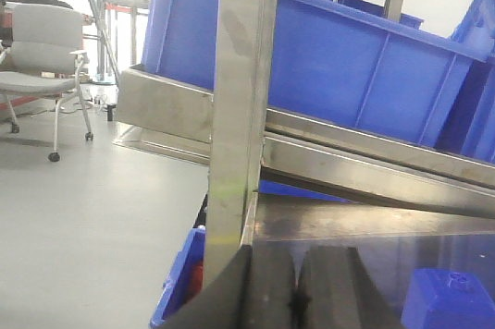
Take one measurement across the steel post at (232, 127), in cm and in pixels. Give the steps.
Physical span ~ 6.1 cm
Edges: (212, 126), (264, 130)
Span in the image = sqrt((264 - 212)**2 + (130 - 126)**2) = 52 px
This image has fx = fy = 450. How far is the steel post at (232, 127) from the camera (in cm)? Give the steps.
Depth = focal length * physical span / span in the image = 450 * 6.1 / 52 = 52.8 cm
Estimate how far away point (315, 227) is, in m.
0.509
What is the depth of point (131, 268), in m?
1.719
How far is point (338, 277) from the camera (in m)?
0.096
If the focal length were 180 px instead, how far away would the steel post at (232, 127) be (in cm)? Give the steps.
Depth = focal length * physical span / span in the image = 180 * 6.1 / 52 = 21.1 cm
